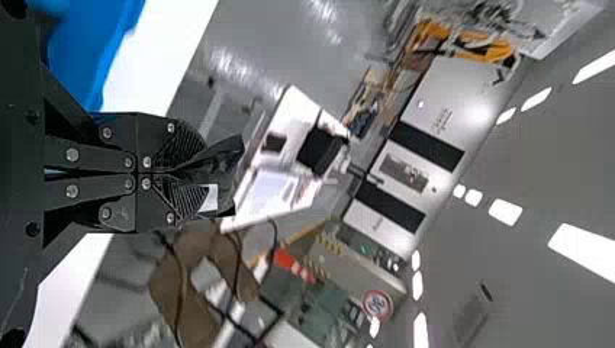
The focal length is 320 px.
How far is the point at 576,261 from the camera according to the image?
2500mm

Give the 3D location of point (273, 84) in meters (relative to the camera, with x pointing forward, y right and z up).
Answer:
(2.470, -0.274, 0.691)

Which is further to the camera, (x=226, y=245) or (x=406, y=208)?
(x=406, y=208)

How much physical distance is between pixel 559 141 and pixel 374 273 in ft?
15.231

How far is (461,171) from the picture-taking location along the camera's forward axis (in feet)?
27.000

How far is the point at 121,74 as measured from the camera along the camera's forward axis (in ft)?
1.514

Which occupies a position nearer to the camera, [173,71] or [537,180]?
[173,71]

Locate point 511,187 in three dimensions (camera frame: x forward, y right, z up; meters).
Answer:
(4.852, 3.160, -0.239)

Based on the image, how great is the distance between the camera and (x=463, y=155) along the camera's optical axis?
323.19 inches

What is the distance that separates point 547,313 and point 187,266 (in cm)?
277.6

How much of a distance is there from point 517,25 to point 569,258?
2.343 metres

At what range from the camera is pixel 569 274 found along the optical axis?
2518 mm

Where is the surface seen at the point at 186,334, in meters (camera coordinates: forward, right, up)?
(1.492, -0.583, -0.776)

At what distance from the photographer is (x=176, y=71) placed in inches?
21.49

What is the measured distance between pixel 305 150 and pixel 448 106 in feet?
25.940

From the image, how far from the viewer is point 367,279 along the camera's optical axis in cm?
741.3

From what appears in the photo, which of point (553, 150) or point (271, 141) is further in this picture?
point (553, 150)

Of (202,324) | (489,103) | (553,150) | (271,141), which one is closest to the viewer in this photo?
(271,141)

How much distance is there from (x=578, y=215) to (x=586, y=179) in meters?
0.456

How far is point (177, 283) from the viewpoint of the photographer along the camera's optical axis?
1.456m

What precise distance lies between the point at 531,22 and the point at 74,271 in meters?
4.197

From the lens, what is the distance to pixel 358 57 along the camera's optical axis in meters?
3.716

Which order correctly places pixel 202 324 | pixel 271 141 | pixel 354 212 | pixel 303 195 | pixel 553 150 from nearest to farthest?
pixel 271 141
pixel 202 324
pixel 303 195
pixel 553 150
pixel 354 212
